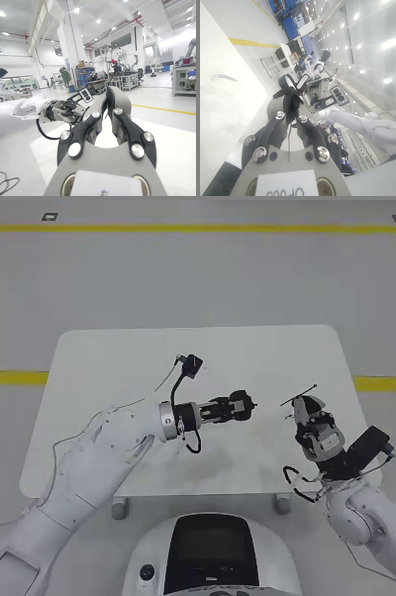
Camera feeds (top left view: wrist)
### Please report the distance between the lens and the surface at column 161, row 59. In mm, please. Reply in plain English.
The depth of the surface at column 161, row 59 is 5710 millimetres.

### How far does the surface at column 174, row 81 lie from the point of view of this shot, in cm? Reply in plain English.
Seen from the camera, the surface at column 174, row 81 lies at a depth of 243 centimetres.

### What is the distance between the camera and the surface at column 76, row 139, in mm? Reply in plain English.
The surface at column 76, row 139 lies at roughly 71 millimetres from the camera.

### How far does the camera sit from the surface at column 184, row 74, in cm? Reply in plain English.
Relative to the camera, the surface at column 184, row 74 sits at a depth of 226 centimetres.

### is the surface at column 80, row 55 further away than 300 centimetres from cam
Yes

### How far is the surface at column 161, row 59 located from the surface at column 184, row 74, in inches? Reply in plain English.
The real-world distance between the surface at column 161, row 59 and the surface at column 184, row 74 is approximately 184 inches.

